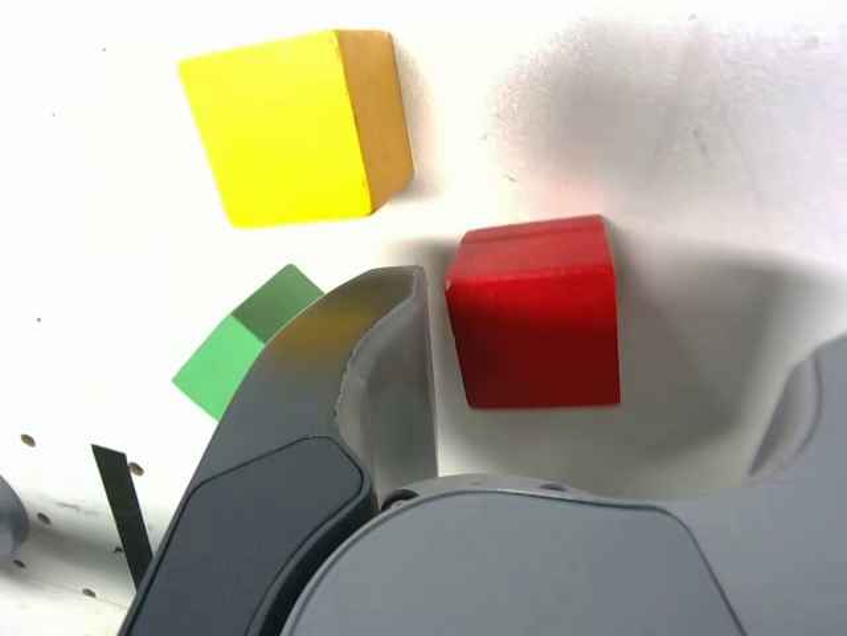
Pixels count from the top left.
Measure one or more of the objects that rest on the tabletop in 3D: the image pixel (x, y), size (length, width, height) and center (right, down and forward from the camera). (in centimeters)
- yellow cube: [311, 127], [4.1, 3.9, 4.0], [-2.8, -5.1, 13.5] cm
- red cube: [532, 306], [3.9, 3.8, 4.1], [3.1, -0.4, 14.4] cm

